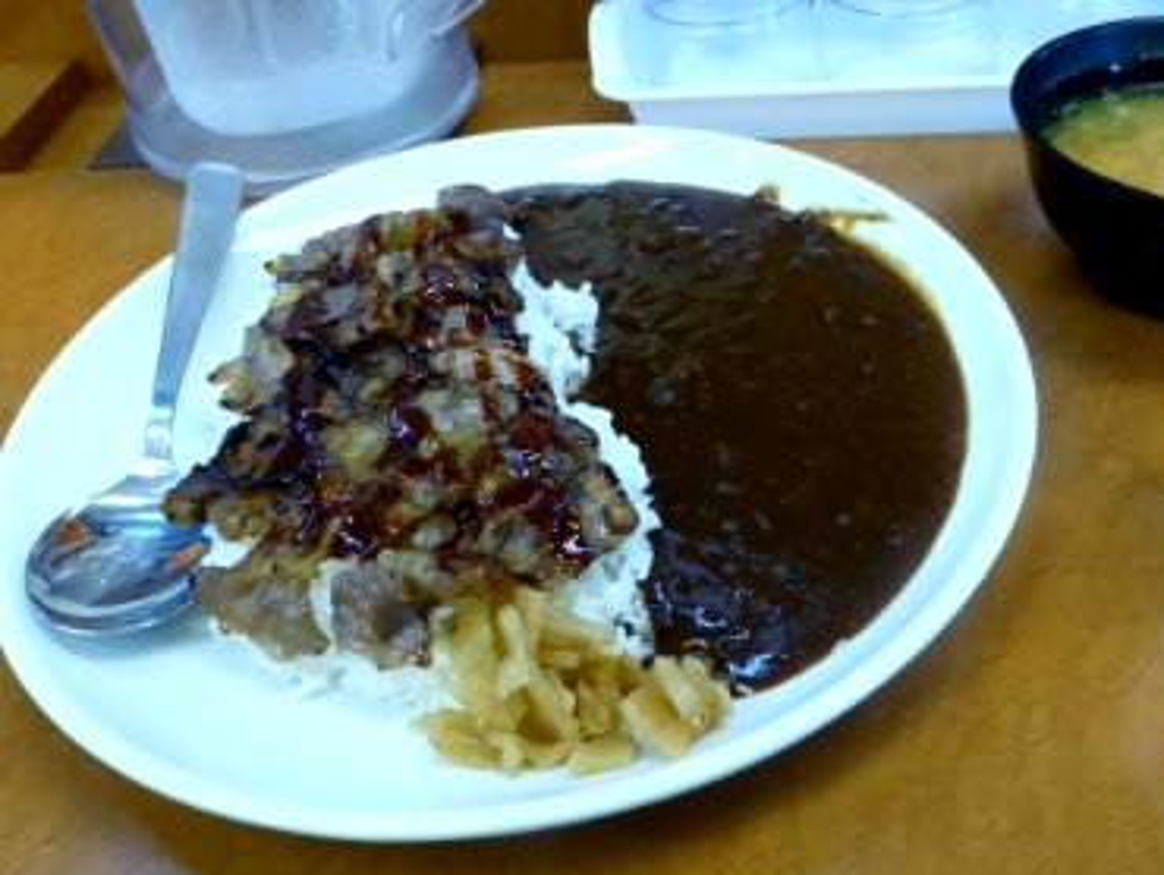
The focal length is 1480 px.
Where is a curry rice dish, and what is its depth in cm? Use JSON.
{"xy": [545, 467], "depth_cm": 35.5}
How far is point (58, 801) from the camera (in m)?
0.339
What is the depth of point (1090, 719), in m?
0.340
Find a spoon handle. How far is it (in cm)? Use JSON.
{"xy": [190, 294], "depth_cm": 43.0}
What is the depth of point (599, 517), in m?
0.350
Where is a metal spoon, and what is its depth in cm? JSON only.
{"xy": [127, 517], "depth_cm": 37.0}
